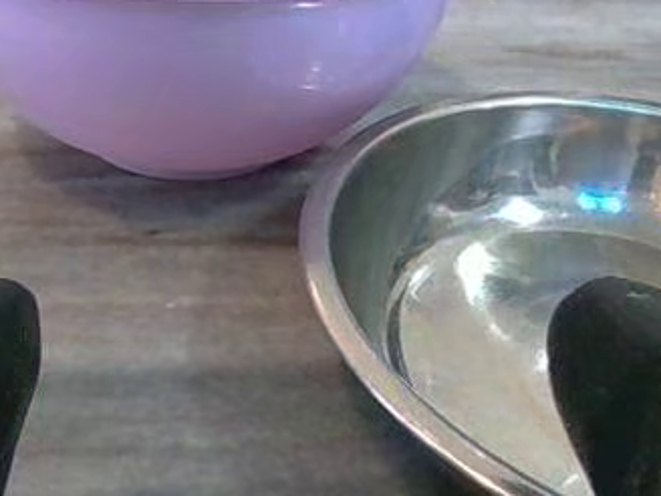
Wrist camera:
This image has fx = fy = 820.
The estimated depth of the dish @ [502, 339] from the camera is 0.181 m.
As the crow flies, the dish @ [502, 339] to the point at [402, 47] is 0.069 m.
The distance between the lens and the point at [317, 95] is 0.185 m.
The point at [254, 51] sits 0.166 m from the camera.
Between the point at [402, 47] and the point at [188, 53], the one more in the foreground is the point at [188, 53].
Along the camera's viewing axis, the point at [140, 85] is 0.171 m out.
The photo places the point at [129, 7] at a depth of 0.154 m.
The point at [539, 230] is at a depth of 0.205 m.
